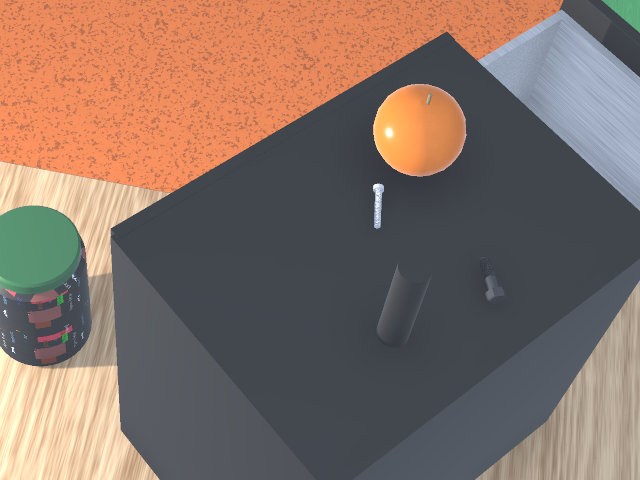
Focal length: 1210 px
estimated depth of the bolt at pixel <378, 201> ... 0.859 m
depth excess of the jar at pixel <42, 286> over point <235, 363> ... 0.220 m
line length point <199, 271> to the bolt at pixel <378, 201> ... 0.138 m
